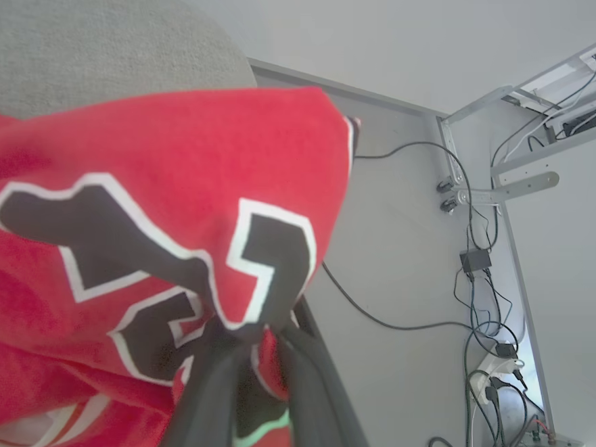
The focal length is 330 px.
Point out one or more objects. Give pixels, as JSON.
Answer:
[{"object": "garment", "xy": [95, 255]}]

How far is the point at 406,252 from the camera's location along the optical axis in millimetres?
839

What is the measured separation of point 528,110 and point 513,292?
0.83m

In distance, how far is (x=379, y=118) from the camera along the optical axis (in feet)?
3.03

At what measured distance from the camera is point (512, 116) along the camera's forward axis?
4.457ft

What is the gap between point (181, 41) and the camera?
28.5cm

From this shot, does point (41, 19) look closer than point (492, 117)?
Yes

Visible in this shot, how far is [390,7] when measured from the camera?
0.61m

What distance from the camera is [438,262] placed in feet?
2.93

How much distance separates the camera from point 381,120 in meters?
0.92

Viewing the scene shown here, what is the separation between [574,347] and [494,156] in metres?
0.62

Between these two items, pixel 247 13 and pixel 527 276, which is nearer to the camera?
pixel 247 13

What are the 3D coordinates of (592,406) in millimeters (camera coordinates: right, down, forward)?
(691, 430, 826)

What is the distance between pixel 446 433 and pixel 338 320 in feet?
1.23

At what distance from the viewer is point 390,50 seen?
717 mm

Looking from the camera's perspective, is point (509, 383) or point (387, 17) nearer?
point (387, 17)

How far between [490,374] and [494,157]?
0.70 metres

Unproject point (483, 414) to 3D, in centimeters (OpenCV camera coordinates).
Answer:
(44.5, 46.2, 84.0)
